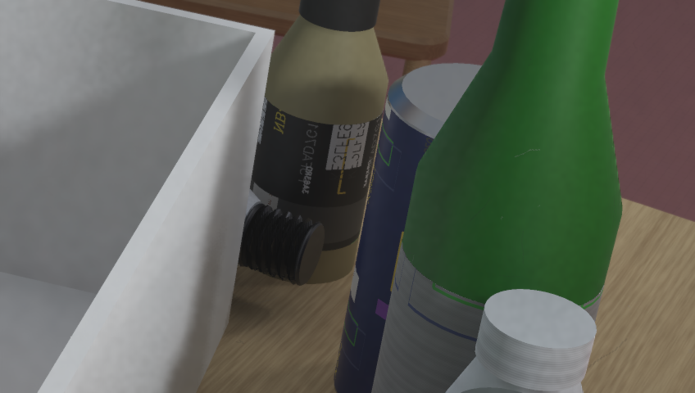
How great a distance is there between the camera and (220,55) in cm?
69.1

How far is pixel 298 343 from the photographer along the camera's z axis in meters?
0.738

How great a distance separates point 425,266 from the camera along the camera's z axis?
0.556 meters

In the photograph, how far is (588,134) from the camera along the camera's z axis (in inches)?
21.25

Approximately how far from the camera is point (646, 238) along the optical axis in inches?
34.09

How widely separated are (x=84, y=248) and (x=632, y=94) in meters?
2.832

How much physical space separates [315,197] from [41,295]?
112 millimetres

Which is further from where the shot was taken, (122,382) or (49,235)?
(49,235)

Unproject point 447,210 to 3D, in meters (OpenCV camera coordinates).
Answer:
(0.028, 0.004, 0.545)

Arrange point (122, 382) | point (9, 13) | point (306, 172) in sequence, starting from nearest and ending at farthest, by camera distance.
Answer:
point (122, 382), point (9, 13), point (306, 172)

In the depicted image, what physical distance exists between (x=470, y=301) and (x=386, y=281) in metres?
0.118

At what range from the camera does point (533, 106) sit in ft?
1.753

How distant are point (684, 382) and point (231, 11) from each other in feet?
5.239

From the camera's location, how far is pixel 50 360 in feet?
2.277

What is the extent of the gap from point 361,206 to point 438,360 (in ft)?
0.733

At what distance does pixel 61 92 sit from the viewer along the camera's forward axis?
0.707m

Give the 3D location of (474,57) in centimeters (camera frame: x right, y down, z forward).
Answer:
(22.8, -24.8, 352.7)

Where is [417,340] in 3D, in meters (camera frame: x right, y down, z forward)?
(0.020, 0.041, 0.565)

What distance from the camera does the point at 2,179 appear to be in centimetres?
72.6

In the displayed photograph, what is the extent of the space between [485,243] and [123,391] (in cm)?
10.8

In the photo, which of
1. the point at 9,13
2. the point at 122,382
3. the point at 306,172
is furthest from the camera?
the point at 306,172

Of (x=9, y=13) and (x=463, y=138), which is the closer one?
(x=463, y=138)

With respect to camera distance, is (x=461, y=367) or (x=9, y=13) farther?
(x=9, y=13)
